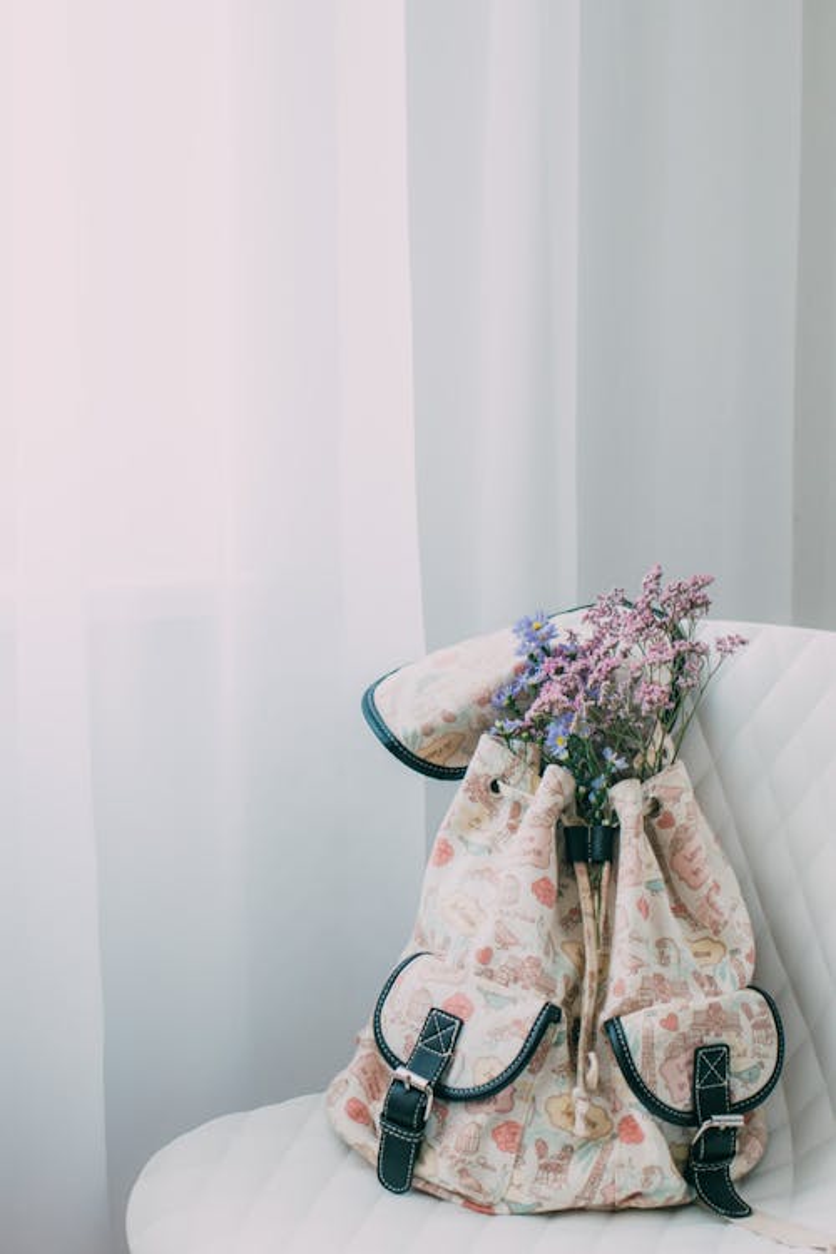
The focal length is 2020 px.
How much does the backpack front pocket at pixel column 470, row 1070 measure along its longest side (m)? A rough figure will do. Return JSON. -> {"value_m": 0.2}
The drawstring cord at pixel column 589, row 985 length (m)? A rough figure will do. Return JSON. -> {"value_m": 0.2}
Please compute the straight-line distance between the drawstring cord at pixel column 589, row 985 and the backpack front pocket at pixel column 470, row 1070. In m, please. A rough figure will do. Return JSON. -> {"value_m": 0.1}
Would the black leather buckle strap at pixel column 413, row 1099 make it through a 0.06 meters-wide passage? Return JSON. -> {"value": true}
